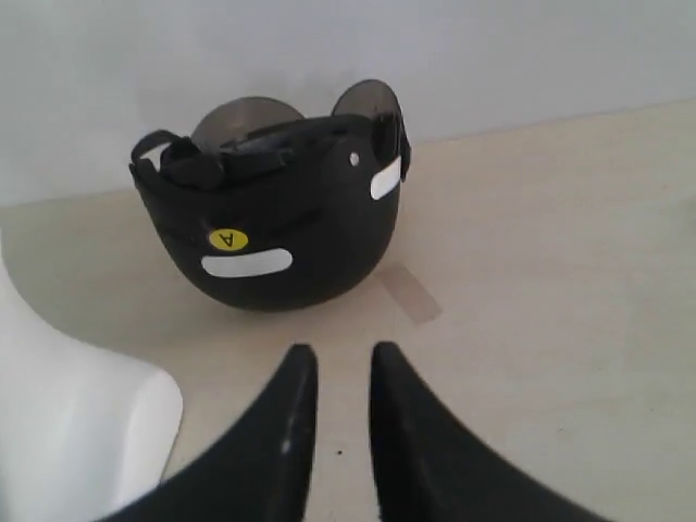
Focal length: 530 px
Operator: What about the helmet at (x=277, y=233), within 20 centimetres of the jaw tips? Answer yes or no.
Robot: no
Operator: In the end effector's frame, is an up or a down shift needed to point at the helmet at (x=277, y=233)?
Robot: down
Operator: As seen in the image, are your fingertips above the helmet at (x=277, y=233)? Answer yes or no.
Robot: no
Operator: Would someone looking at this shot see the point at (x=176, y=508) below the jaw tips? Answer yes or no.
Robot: yes
